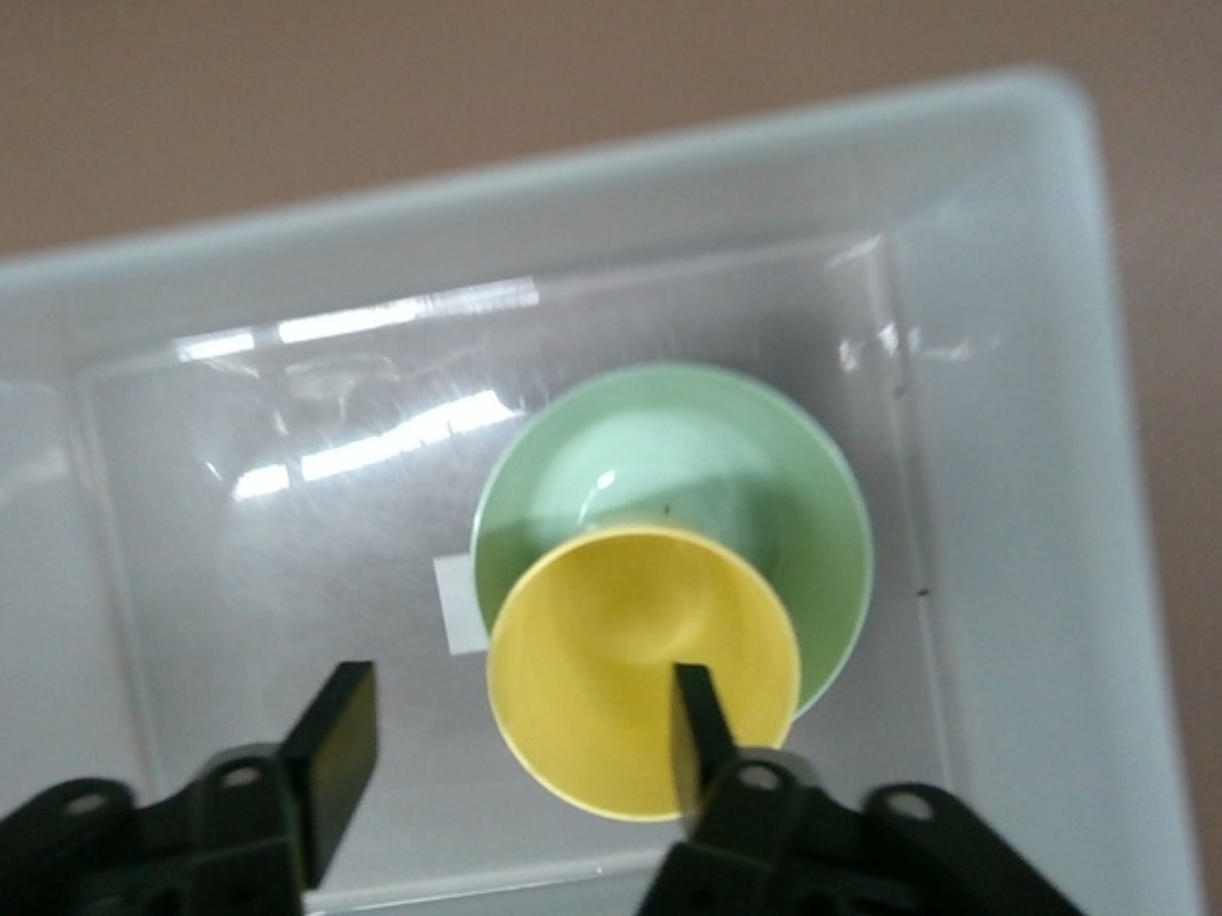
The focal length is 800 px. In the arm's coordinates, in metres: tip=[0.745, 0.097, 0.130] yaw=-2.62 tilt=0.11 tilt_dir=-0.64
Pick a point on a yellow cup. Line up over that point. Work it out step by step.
Yellow cup: at (617, 606)
Spot straight below the gripper: (555, 619)
Offset right in the picture ≈ 0.021 m
Offset up in the picture ≈ 0.001 m
Picture right, in the arm's axes = (cos(yaw), sin(yaw)) = (cos(-2.62), sin(-2.62)) = (-0.867, -0.498)
Picture up, in the arm's axes = (-sin(yaw), cos(yaw)) = (0.498, -0.867)
Move = offset right · picture right + offset up · picture up = 0.021 · (-0.867, -0.498) + 0.001 · (0.498, -0.867) = (-0.018, -0.011) m
New position = tip + move = (0.745, 0.097) + (-0.018, -0.011) = (0.727, 0.086) m
Distance to move = √((-0.018)² + (-0.011)²) = 0.021 m
Lined up before the move (within 0.02 m)? 0.021 ≥ 0.02, so no
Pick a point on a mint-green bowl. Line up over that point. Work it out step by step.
Mint-green bowl: at (695, 448)
Spot straight below the gripper: (555, 619)
Offset right in the picture ≈ 0.051 m
Offset up in the picture ≈ 0.056 m
Picture right, in the arm's axes = (cos(yaw), sin(yaw)) = (cos(-2.62), sin(-2.62)) = (-0.867, -0.498)
Picture up, in the arm's axes = (-sin(yaw), cos(yaw)) = (0.498, -0.867)
Move = offset right · picture right + offset up · picture up = 0.051 · (-0.867, -0.498) + 0.056 · (0.498, -0.867) = (-0.016, -0.074) m
New position = tip + move = (0.745, 0.097) + (-0.016, -0.074) = (0.729, 0.023) m
Distance to move = √((-0.016)² + (-0.074)²) = 0.076 m
Lined up before the move (within 0.02 m)? 0.076 ≥ 0.02, so no
